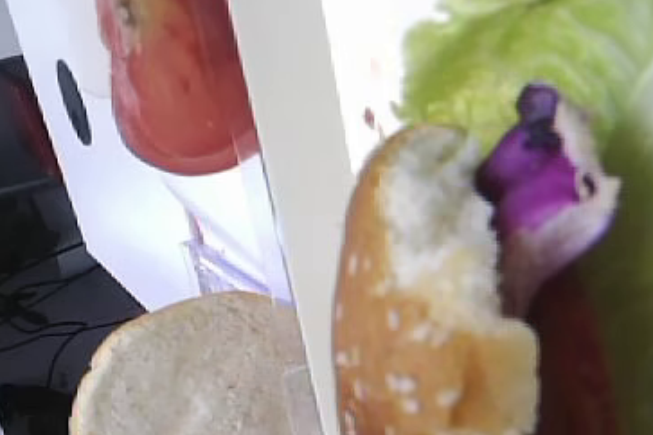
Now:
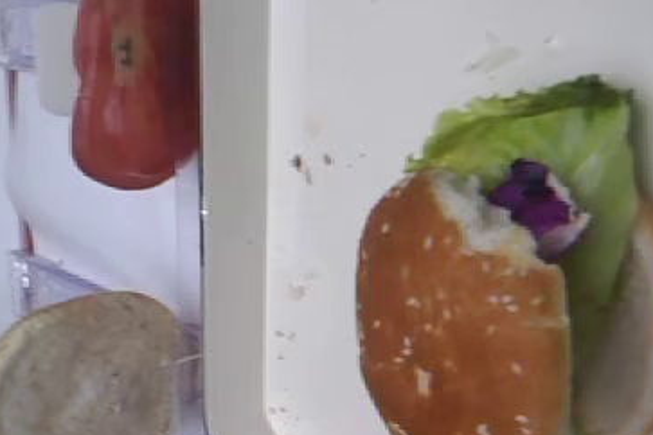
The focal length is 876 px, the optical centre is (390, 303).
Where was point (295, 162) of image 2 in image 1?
[367, 116]
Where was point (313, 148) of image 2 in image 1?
[379, 92]
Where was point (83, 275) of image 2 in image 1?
[239, 265]
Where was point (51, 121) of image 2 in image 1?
hidden
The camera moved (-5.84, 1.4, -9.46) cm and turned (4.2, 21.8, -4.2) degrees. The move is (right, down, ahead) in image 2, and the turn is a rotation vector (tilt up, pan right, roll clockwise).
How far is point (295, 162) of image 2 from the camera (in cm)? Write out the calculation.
Match in image 1: (367, 116)
Lens distortion: small
Corrected for the turn = (367, 116) rotated by (-4.2, -21.8, 4.2) degrees = (29, 156)
Shift in x = 29 - 295 = -266 px
Pixels from centre = 29 - 390 = -361 px
Depth = (focal length * move right - pixels from centre * move ahead) / shift = (876 * (-5.84) - (-361) * (-9.46)) / (-266) = (-5115.84 - 3415.06) / (-266) = -8530.9 / (-266) = 32.1 cm
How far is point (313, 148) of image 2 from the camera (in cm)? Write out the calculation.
Match in image 1: (379, 92)
Lens distortion: small
Corrected for the turn = (379, 92) rotated by (-4.2, -21.8, 4.2) degrees = (45, 133)
Shift in x = 45 - 313 = -268 px
Pixels from centre = 45 - 390 = -345 px
Depth = (focal length * move right - pixels from centre * move ahead) / shift = (876 * (-5.84) - (-345) * (-9.46)) / (-268) = (-5115.84 - 3263.7) / (-268) = -8379.54 / (-268) = 31.3 cm
